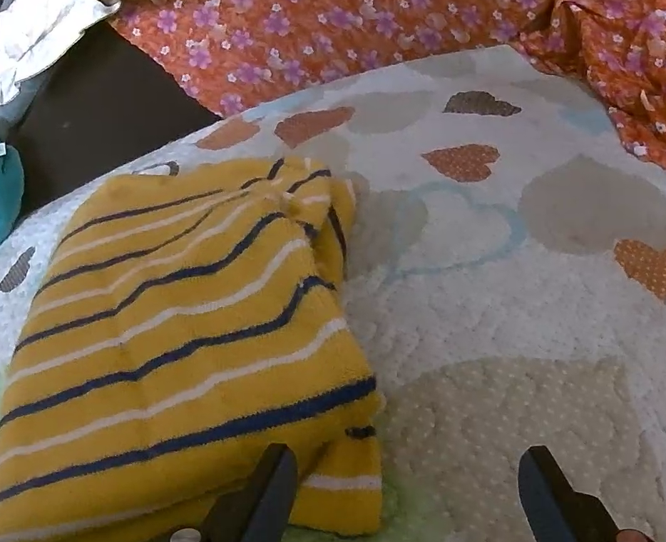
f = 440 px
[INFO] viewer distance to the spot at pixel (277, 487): 9.6 cm
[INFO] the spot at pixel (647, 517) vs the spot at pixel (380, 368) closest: the spot at pixel (647, 517)
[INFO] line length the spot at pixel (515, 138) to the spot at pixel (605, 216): 12.3 cm
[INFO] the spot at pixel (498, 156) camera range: 31.5 cm
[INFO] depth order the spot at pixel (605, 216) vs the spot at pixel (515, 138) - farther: the spot at pixel (515, 138)
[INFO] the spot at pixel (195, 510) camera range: 13.2 cm
